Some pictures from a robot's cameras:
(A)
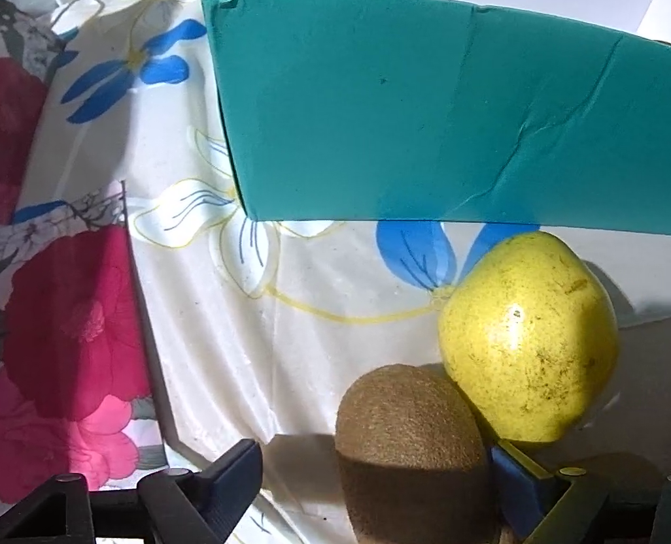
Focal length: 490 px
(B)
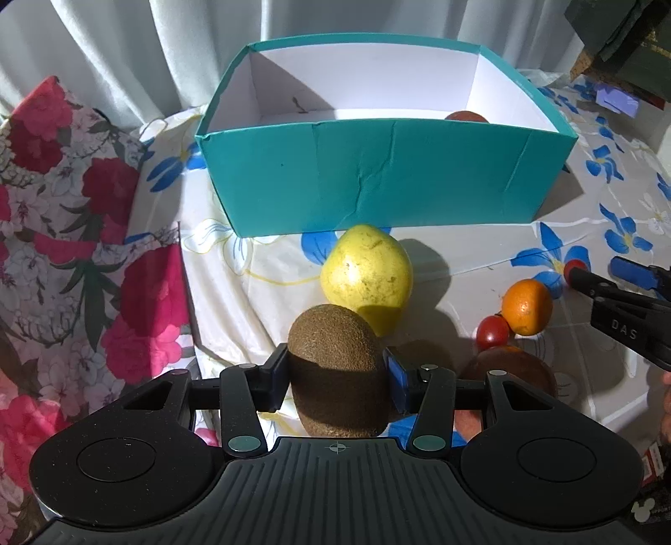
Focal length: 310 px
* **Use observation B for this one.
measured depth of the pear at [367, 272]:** 7.1 inches
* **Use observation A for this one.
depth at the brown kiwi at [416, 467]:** 4.7 inches
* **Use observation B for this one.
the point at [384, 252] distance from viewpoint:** 7.3 inches
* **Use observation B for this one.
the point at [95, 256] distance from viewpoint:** 9.5 inches
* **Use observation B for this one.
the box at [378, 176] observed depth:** 8.4 inches
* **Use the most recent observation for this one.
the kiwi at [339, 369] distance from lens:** 4.8 inches
